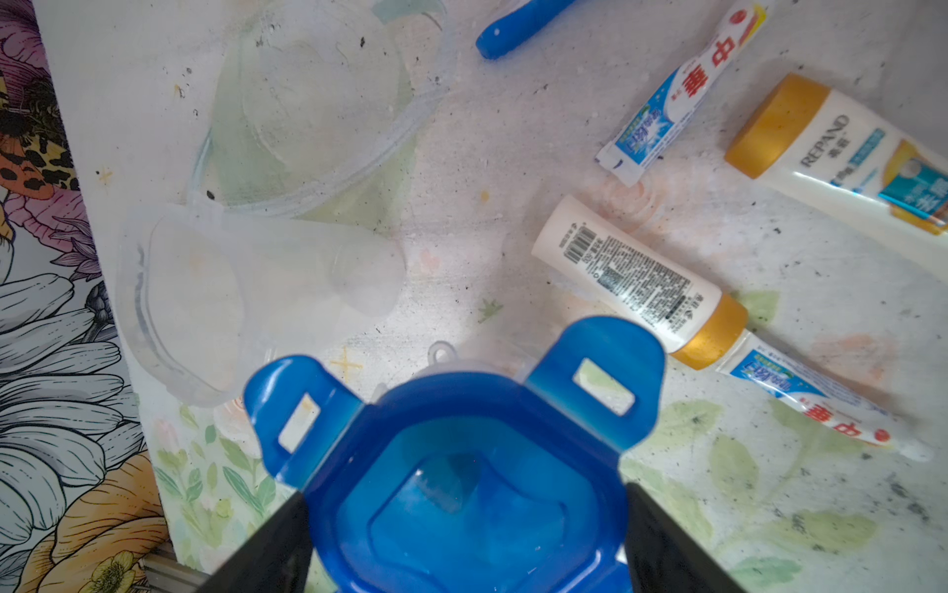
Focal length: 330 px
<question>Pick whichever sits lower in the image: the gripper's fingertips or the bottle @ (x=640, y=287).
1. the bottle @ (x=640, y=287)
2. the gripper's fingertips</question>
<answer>2</answer>
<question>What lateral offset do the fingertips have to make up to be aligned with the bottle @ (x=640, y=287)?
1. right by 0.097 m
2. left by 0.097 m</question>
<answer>1</answer>
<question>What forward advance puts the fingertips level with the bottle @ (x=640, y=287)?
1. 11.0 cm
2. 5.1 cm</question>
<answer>1</answer>
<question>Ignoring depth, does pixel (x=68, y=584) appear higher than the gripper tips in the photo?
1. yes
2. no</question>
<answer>2</answer>
